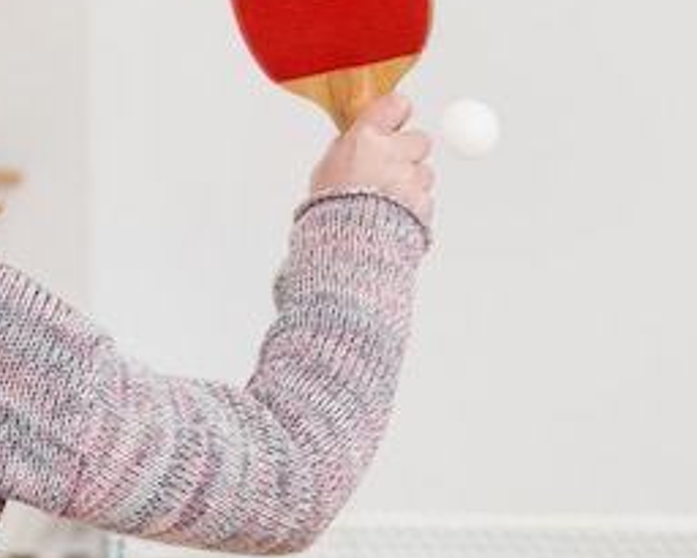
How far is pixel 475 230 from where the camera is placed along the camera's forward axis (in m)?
4.99

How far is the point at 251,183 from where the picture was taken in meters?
4.95

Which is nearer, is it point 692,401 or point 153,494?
point 153,494

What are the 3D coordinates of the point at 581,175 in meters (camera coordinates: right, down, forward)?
(0.45, -0.20, 4.86)

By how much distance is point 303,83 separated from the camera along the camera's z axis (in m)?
1.62

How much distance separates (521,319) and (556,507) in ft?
1.23

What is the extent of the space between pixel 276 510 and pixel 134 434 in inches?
3.7

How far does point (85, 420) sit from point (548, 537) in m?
3.30

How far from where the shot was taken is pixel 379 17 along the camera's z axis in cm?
158

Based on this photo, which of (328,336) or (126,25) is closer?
(328,336)

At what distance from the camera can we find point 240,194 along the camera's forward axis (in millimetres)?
4934

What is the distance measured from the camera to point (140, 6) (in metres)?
4.75

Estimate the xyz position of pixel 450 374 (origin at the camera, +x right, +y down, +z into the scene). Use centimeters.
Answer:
(20, 19, 504)

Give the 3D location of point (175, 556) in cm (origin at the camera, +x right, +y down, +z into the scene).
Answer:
(-32, 51, 462)

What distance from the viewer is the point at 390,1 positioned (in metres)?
1.59

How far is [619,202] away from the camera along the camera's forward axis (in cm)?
482

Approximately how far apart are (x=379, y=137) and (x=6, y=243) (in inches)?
130

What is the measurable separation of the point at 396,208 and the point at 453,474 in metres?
3.58

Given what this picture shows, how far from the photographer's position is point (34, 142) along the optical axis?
4719 millimetres

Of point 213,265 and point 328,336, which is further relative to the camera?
point 213,265

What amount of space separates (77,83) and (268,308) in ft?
2.17
